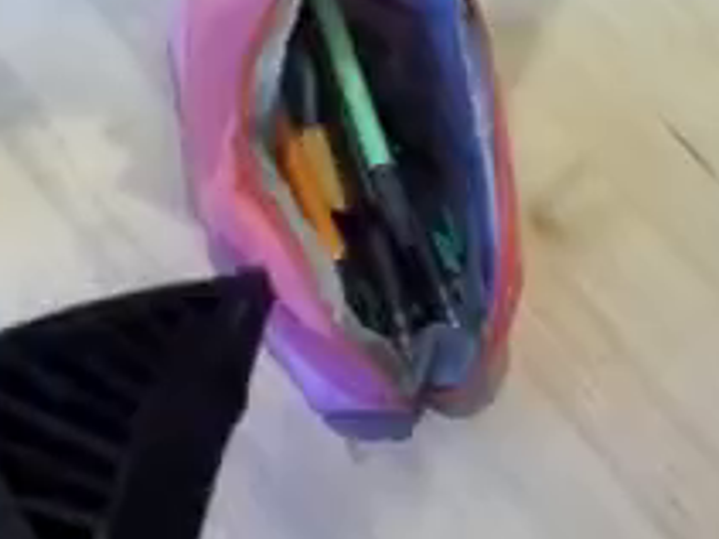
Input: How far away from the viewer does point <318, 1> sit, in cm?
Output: 50.4 centimeters
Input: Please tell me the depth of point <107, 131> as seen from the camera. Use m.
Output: 0.546 meters
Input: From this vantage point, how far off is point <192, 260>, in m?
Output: 0.523 meters
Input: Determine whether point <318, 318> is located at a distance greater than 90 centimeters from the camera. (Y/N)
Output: N
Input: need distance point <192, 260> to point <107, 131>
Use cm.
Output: 7.1 centimeters
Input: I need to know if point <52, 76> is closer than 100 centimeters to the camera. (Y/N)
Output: Y
